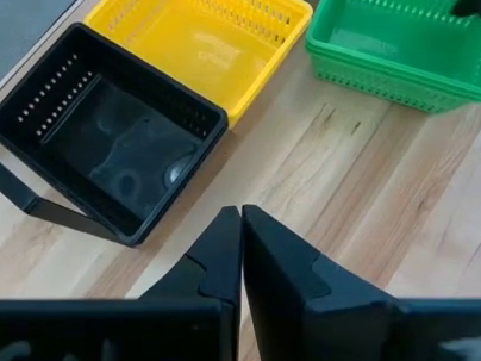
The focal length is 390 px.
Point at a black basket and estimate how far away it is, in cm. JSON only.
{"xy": [105, 124], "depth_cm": 36.3}
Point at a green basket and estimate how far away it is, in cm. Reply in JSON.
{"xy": [393, 49], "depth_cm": 39.3}
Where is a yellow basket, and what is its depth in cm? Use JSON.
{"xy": [213, 25], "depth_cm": 40.0}
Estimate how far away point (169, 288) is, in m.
0.062
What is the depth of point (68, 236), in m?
0.374
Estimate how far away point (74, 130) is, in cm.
36.0
